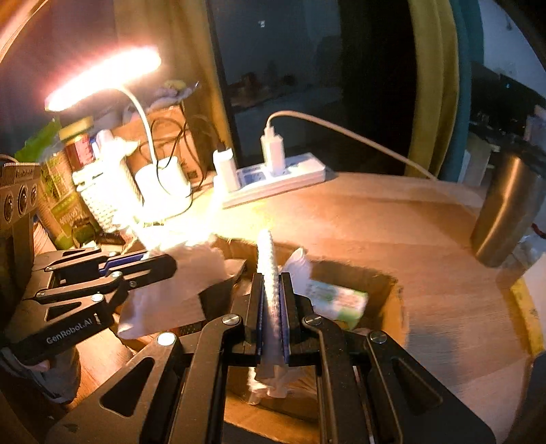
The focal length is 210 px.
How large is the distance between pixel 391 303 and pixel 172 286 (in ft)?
0.550

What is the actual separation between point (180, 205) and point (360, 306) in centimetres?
32.2

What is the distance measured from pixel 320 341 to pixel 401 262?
0.202 meters

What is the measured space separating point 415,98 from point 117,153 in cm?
90.8

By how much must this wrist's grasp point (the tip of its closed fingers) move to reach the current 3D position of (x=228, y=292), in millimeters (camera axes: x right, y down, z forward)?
(-36, 21, 36)

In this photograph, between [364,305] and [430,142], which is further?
[430,142]

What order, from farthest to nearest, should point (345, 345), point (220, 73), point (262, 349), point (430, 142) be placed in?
point (430, 142) > point (220, 73) > point (262, 349) > point (345, 345)

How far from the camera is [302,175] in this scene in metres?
0.338

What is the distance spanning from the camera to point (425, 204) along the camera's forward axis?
0.900ft

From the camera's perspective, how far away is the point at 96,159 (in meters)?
0.275

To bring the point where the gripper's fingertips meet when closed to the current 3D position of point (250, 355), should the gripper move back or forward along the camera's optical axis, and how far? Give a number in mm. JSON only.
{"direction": "back", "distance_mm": 64}

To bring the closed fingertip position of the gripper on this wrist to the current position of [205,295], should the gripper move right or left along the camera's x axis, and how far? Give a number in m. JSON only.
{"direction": "left", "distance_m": 0.053}

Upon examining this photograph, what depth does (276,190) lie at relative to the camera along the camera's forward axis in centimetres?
34.2

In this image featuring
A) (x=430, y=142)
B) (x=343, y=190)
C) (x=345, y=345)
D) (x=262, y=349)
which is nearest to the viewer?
(x=345, y=345)

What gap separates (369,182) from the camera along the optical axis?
1.111ft

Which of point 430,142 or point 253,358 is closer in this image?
point 253,358

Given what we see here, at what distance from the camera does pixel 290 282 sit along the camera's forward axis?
0.356 ft

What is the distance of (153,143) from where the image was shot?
0.336 meters

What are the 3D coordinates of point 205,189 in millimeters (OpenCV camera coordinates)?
(-125, -67, 395)

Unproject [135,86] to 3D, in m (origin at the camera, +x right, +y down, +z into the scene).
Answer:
(-0.286, -0.291, 0.308)

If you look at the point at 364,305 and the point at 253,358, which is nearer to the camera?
the point at 253,358

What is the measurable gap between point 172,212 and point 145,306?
0.785 feet

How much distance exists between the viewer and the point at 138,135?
0.317 metres

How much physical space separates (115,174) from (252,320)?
1.171ft

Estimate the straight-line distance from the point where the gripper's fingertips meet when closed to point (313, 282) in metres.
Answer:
0.046

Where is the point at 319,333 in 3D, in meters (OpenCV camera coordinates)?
(0.019, 0.042, 0.071)

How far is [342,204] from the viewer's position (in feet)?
1.007
